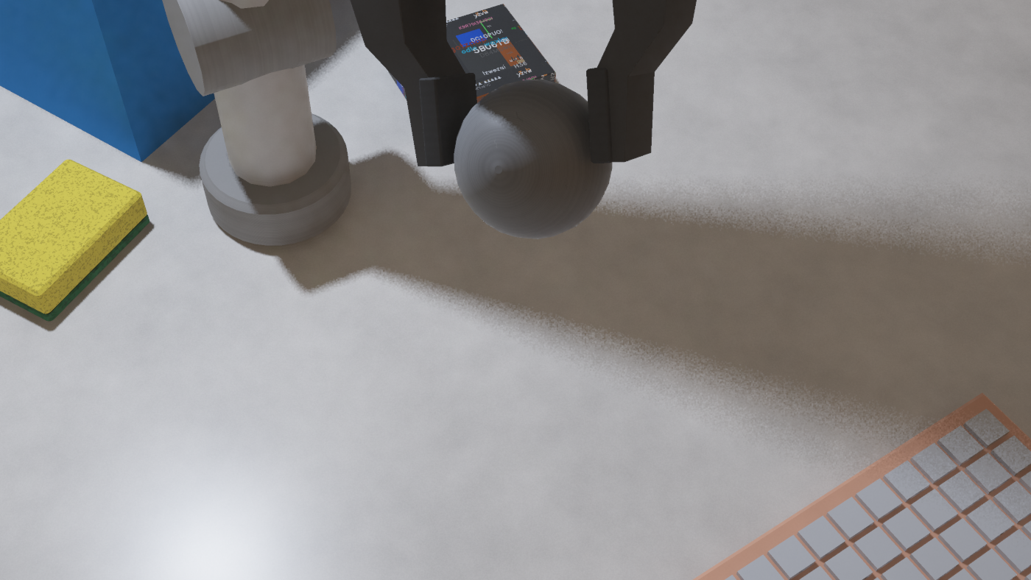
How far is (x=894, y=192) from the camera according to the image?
747 mm

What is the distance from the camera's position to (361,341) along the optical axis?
667 millimetres

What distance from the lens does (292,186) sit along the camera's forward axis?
68.8 centimetres

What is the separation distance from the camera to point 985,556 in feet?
1.906

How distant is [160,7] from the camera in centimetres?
69.5

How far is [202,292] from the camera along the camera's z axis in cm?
68.4

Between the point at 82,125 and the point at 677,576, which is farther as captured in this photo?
the point at 82,125

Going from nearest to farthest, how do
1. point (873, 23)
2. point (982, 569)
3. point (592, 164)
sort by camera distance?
point (592, 164), point (982, 569), point (873, 23)

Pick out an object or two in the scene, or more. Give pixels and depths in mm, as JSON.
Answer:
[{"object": "sponge", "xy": [65, 237], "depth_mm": 672}]

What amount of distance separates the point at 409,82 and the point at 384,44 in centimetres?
1.2

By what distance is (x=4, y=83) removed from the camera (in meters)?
0.774

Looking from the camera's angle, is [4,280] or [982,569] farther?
[4,280]

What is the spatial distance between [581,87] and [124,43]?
28.5 cm

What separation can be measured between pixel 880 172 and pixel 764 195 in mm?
78

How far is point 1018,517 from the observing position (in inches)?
23.40

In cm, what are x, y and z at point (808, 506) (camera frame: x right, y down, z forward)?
(14.4, 10.6, 59.9)

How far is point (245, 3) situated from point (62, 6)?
14.2cm

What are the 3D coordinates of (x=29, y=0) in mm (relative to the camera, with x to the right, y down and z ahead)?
(-273, -162, 683)
